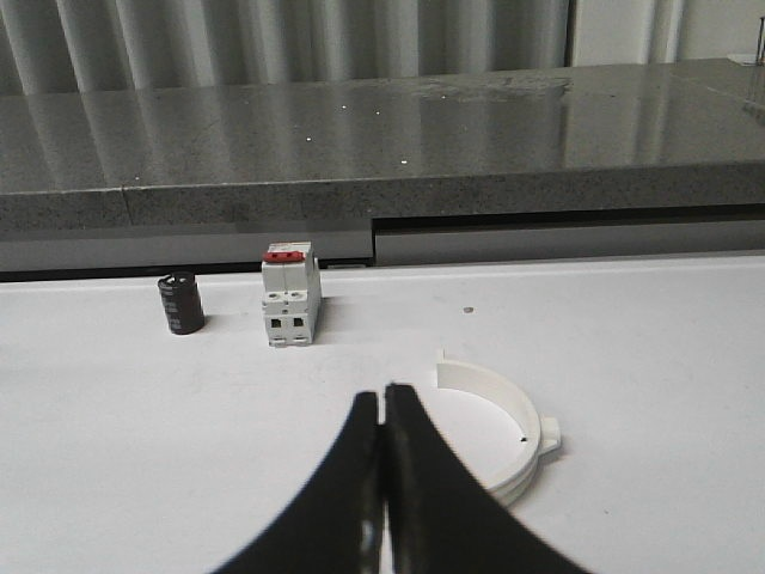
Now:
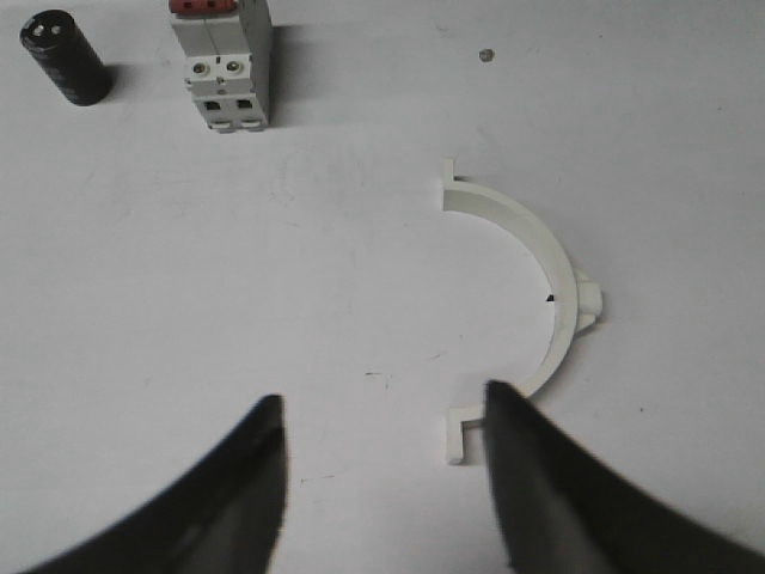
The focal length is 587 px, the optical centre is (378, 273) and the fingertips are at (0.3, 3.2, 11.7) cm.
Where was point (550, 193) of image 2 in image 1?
[519, 378]
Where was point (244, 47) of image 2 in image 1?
[304, 285]
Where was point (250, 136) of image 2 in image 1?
[297, 350]
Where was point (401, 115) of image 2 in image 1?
[407, 338]
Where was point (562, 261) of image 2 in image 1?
[528, 406]
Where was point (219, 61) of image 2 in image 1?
[286, 293]
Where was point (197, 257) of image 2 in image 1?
[247, 415]
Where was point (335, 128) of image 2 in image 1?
[359, 345]
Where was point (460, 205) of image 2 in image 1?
[450, 377]
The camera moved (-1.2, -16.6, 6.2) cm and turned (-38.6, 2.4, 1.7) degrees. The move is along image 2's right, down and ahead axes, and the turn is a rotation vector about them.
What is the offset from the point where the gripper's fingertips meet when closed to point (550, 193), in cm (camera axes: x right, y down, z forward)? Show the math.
Match in image 1: (519, 378)
Lens distortion: small
Corrected for the turn = (519, 378) rotated by (38.6, -2.4, -1.7) degrees = (505, -49)
Disparity in y = -49 - 193 = -242 px
Pixels from centre = -49 - 273 = -322 px
Depth = (focal length * move down - pixels from centre * move ahead) / disparity = (587 * (-16.6) - (-322) * 6.2) / (-242) = (-9744.2 - (-1996.4)) / (-242) = -7747.8 / (-242) = 32.0 cm
Right of the camera = (x - centre x) * depth / focal length = (550 - 378) * 32.0 / 587 = 9.4 cm
Down from the camera = (y - centre y) * depth / focal length = (193 - 273) * 32.0 / 587 = -4.4 cm
From the fingertips = (right, down, depth) - fingertips = (9.4, -4.4, 32.0) - (0.3, 3.2, 11.7) = (9.1, -7.6, 20.3) cm
Between the fingers? no
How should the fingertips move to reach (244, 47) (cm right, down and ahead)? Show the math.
Match in image 1: (304, 285)
Lens distortion: small
Corrected for the turn = (304, 285) rotated by (38.6, -2.4, -1.7) degrees = (249, -174)
Disparity in y = -174 - 47 = -221 px
Pixels from centre = -174 - 273 = -447 px
Depth = (focal length * move down - pixels from centre * move ahead) / disparity = (587 * (-16.6) - (-447) * 6.2) / (-221) = (-9744.2 - (-2771.4)) / (-221) = -6972.8 / (-221) = 31.6 cm
Right of the camera: about -7.1 cm
Down from the camera: about -12.0 cm
From the fingertips = (right, down, depth) - fingertips = (-7.1, -12.0, 31.6) - (0.3, 3.2, 11.7) = (-7.4, -15.2, 19.9) cm
Between the fingers? no
